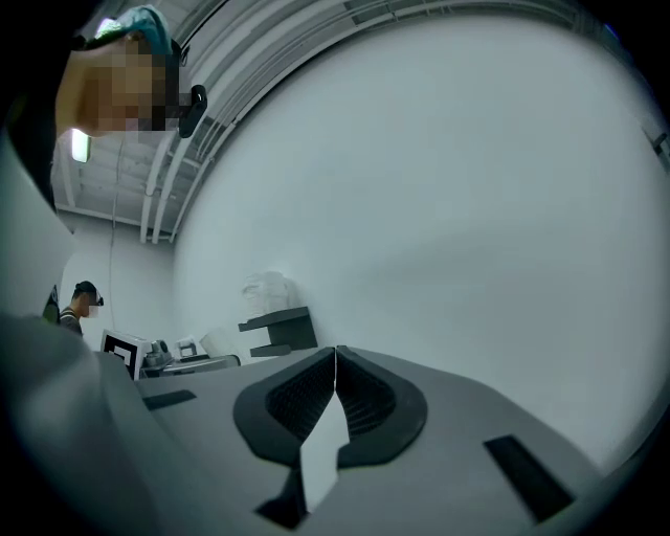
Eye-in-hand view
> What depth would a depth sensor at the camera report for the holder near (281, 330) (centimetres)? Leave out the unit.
39.6
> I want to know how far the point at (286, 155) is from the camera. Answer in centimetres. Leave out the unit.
48.9
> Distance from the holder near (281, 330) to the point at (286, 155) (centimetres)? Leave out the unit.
58.1
